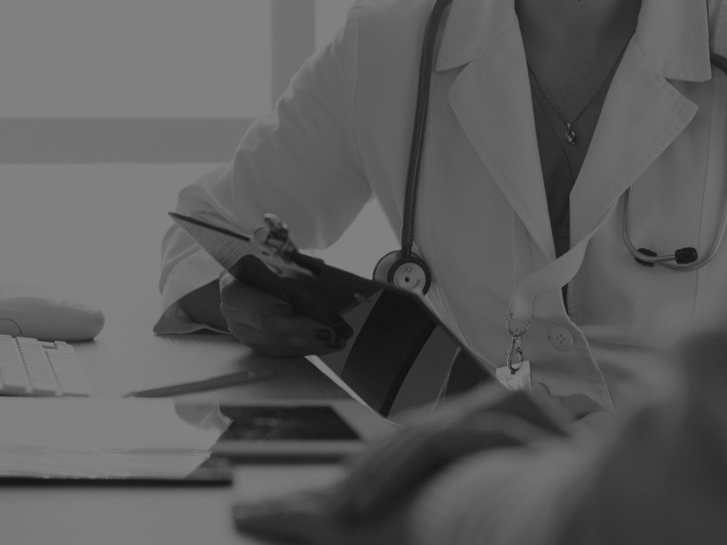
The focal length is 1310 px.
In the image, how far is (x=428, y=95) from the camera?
1471mm

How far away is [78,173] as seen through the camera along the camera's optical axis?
340 centimetres

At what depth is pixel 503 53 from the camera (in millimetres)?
1476

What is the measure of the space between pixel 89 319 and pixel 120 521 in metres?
0.62

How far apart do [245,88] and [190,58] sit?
0.55ft

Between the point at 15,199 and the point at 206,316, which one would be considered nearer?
the point at 206,316

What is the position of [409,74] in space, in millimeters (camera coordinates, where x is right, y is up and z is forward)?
(51, 225, 1512)

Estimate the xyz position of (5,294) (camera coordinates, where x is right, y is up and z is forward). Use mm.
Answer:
(-427, -27, 1536)

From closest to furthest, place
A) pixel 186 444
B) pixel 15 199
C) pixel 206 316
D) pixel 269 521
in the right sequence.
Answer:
pixel 269 521 < pixel 186 444 < pixel 206 316 < pixel 15 199

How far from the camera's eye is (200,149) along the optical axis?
3.47 meters

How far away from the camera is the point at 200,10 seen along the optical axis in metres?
3.45

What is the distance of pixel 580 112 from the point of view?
151 centimetres

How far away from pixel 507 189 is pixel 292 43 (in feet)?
7.09

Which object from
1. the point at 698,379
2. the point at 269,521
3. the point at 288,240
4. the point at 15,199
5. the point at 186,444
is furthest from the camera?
the point at 15,199

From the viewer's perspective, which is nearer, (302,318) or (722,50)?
(302,318)

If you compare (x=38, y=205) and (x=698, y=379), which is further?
(x=38, y=205)

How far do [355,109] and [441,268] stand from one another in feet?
0.72

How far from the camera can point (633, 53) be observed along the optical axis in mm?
1430

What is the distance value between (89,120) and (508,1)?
2.04 meters

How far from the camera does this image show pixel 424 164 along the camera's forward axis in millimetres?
1465

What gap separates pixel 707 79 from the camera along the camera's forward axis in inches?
55.9

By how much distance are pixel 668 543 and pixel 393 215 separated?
1.12 m

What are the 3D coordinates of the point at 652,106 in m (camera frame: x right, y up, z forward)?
(0.30, 0.17, 1.40)
